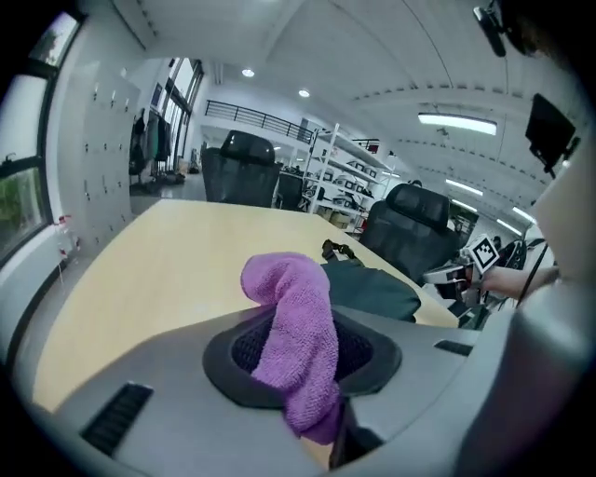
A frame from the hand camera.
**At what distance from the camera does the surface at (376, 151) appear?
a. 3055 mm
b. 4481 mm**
a

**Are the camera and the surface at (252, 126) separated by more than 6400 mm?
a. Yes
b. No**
b

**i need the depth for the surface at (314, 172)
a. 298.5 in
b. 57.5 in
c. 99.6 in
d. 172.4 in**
c

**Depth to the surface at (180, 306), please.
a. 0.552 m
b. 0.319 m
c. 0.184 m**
c

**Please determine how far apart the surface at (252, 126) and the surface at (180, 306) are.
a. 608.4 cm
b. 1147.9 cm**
a

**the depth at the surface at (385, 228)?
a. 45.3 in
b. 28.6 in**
b

